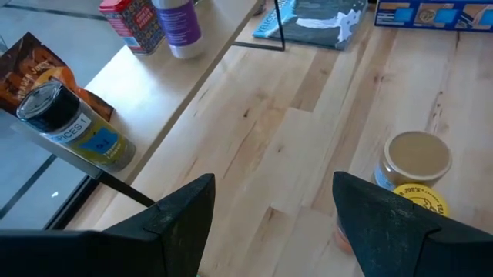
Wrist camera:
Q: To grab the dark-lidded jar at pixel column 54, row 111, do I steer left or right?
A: left
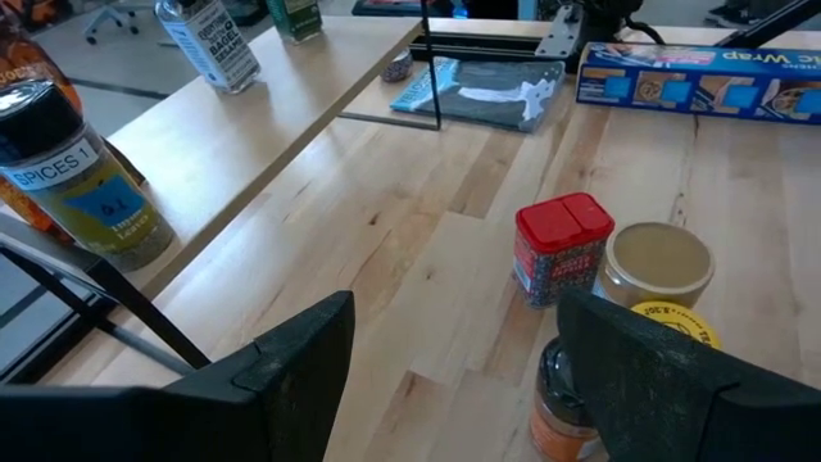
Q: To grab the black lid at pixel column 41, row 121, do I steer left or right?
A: left
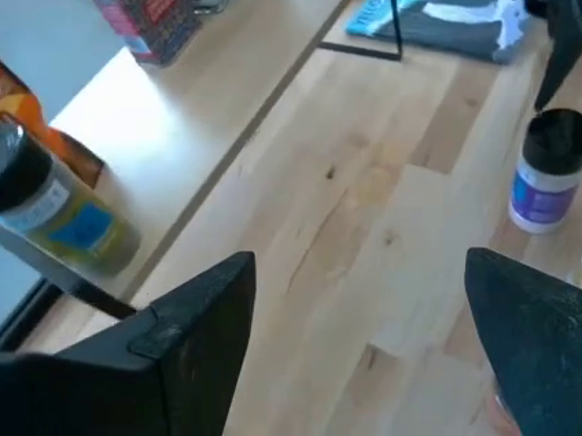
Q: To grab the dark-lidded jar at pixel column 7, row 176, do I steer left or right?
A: left
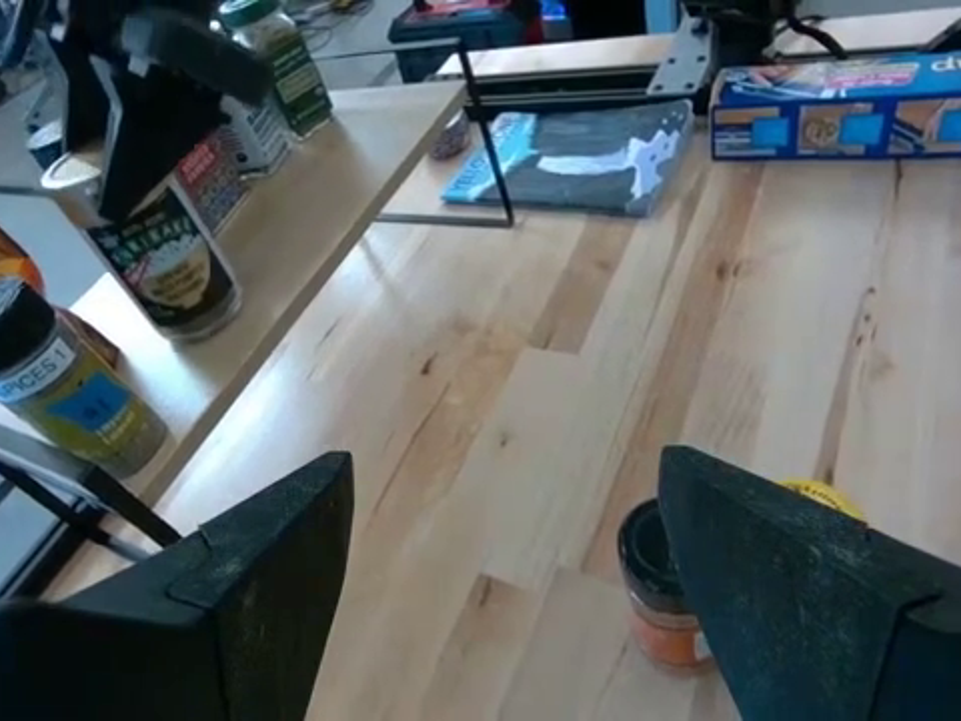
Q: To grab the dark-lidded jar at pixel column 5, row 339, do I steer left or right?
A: left
